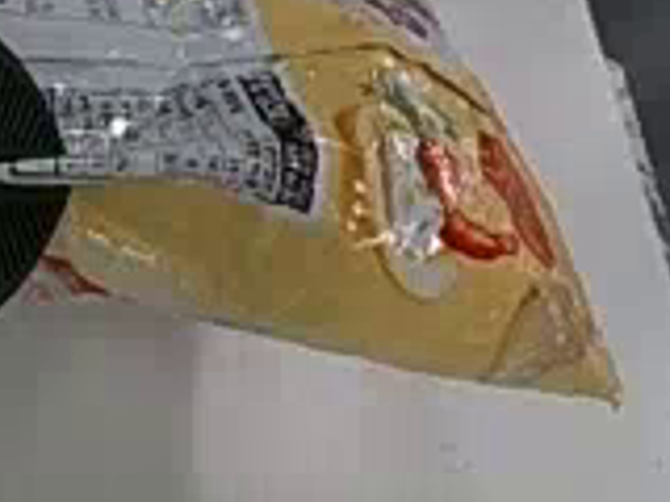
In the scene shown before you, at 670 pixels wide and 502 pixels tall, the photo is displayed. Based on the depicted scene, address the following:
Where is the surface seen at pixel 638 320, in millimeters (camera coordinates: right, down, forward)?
(170, 38, 516)

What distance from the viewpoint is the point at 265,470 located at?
1.051 feet

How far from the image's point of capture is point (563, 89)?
599mm

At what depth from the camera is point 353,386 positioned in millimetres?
363

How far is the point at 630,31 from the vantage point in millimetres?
2817

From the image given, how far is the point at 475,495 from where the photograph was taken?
37.5 cm

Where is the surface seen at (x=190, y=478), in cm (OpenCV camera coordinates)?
(-4.7, 7.3, 30.1)

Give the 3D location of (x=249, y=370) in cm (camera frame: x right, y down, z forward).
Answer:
(-3.1, 4.3, 33.5)

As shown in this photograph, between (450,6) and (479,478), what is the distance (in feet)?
1.003

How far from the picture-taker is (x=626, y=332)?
0.500 metres

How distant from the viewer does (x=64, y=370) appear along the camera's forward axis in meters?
0.291

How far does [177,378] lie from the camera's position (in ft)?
1.033

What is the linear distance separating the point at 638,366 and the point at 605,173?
13.8 cm

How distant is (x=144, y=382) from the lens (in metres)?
0.307
